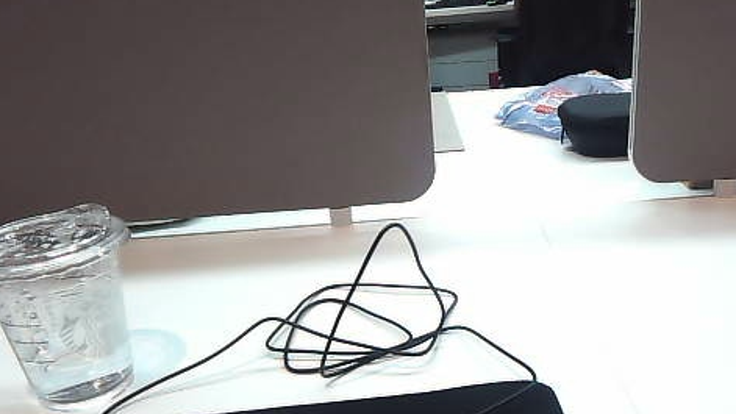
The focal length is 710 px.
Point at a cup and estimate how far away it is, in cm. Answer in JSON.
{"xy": [46, 271], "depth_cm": 41.2}
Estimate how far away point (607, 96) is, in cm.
97.7
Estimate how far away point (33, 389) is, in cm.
46.4
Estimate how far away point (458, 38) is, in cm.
359.3
